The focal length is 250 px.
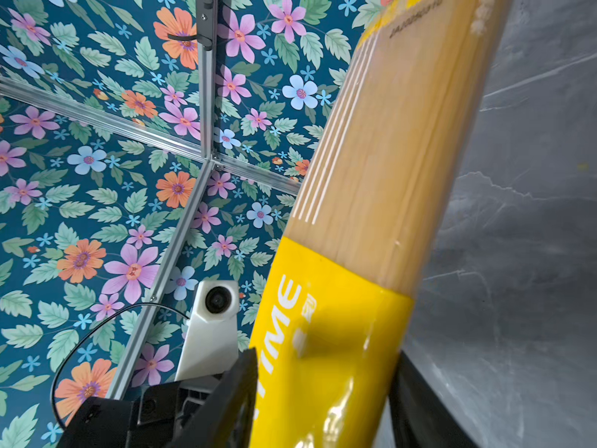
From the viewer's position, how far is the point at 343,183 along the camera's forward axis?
0.347 ft

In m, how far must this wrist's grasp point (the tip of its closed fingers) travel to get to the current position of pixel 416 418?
0.042

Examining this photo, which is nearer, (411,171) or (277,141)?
(411,171)

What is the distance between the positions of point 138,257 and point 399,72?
805 mm

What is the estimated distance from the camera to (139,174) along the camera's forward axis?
0.805 meters

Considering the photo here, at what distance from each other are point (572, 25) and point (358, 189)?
0.292 metres

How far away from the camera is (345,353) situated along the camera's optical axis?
0.254ft

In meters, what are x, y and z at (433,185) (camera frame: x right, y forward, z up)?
(0.041, 0.073, 0.011)

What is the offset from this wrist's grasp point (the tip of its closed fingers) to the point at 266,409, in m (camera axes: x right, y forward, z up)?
(-0.020, 0.008, -0.022)

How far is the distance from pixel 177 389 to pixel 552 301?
0.280 m

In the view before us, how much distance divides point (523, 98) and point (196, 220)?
800mm

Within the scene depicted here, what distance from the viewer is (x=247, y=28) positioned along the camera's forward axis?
0.503m

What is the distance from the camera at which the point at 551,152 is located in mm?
193

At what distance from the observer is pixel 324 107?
62.3 cm

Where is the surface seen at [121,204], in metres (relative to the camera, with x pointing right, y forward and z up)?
(-0.503, 0.763, 0.055)

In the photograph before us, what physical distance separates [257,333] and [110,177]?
2.806ft

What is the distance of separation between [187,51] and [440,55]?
0.643 meters

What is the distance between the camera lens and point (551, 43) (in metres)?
0.214

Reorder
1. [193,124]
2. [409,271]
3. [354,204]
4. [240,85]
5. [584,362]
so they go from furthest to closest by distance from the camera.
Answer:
[193,124] > [240,85] > [584,362] > [354,204] > [409,271]

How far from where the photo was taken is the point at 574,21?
0.652ft

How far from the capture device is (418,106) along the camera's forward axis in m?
0.084

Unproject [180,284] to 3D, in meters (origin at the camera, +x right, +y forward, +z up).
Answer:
(-0.327, 0.738, -0.158)

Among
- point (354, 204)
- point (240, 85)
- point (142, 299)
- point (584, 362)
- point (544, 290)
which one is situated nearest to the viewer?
point (354, 204)

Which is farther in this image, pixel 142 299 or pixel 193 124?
pixel 193 124

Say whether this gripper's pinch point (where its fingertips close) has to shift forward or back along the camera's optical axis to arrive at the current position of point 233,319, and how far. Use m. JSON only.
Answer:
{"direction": "forward", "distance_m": 0.134}

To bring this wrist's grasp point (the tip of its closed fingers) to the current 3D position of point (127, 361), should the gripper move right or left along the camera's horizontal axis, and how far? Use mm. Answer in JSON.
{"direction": "left", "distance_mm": 396}

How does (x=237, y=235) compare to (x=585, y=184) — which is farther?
(x=237, y=235)
